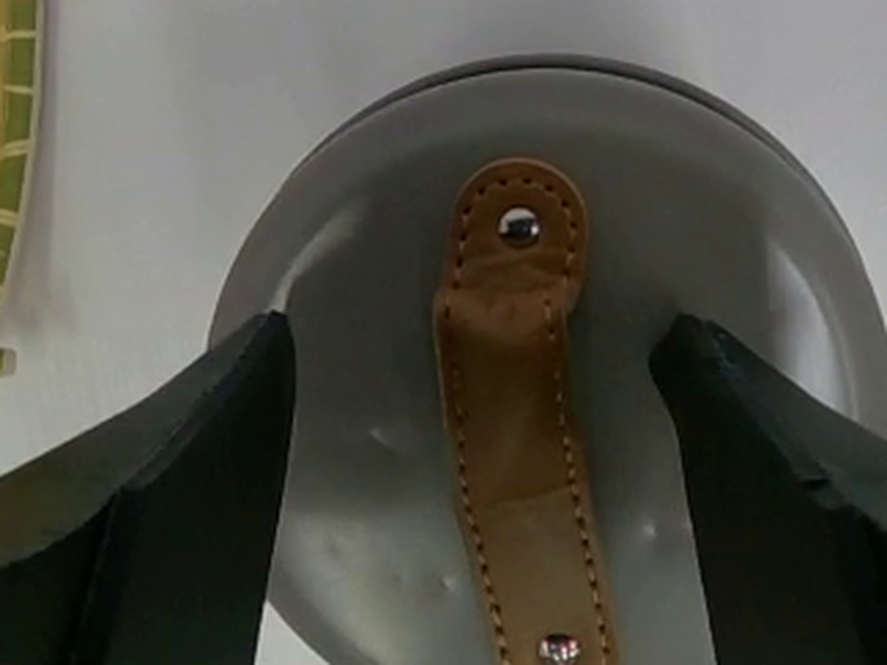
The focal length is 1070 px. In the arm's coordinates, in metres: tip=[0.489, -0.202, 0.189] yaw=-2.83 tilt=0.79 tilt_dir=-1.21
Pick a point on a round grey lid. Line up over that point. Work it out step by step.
Round grey lid: pixel (715, 228)
Spot straight below the gripper: (491, 347)
Offset right in the picture ≈ 0.031 m
Offset up in the picture ≈ 0.016 m
Picture right, in the arm's axes = (cos(yaw), sin(yaw)) = (cos(-2.83), sin(-2.83)) = (-0.952, -0.307)
Picture up, in the arm's axes = (-sin(yaw), cos(yaw)) = (0.307, -0.952)
Move = offset right × picture right + offset up × picture up = 0.031 × (-0.952, -0.307) + 0.016 × (0.307, -0.952) = (-0.025, -0.025) m
Goal = tip + move = (0.489, -0.202) + (-0.025, -0.025) = (0.464, -0.227) m
Distance to move = √((-0.025)² + (-0.025)²) = 0.035 m
Lined up to begin with (within 0.02 m)? 0.035 ≥ 0.02, so no
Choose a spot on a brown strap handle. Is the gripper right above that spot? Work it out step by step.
Brown strap handle: pixel (516, 255)
Spot straight below the gripper: (491, 347)
Offset right in the picture ≈ 0.003 m
Offset up in the picture ≈ 0.013 m
Picture right, in the arm's axes = (cos(yaw), sin(yaw)) = (cos(-2.83), sin(-2.83)) = (-0.952, -0.307)
Picture up, in the arm's axes = (-sin(yaw), cos(yaw)) = (0.307, -0.952)
Move = offset right × picture right + offset up × picture up = 0.003 × (-0.952, -0.307) + 0.013 × (0.307, -0.952) = (0.001, -0.013) m
Goal = tip + move = (0.489, -0.202) + (0.001, -0.013) = (0.490, -0.215) m
Distance to move = √(0.001² + (-0.013)²) = 0.013 m
Lined up (within 0.02 m)? 0.013 < 0.02, so yes
